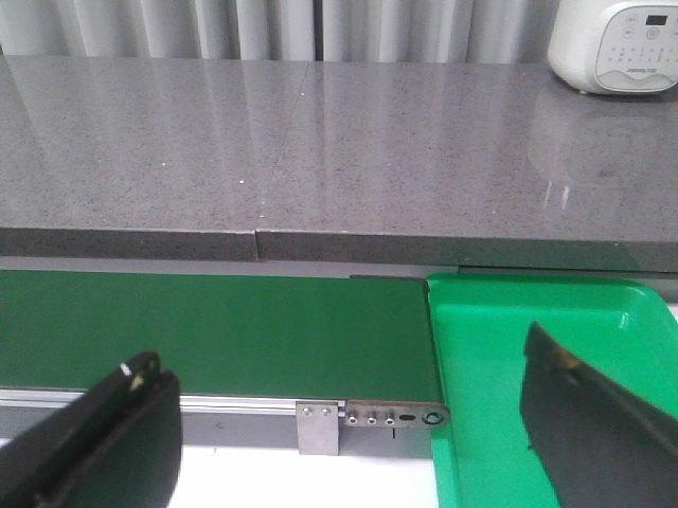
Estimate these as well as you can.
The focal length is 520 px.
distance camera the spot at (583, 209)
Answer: 59.3 centimetres
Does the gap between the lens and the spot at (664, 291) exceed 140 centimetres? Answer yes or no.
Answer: No
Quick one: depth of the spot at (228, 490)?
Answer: 42.3 centimetres
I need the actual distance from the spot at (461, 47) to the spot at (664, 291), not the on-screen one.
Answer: 66.2 centimetres
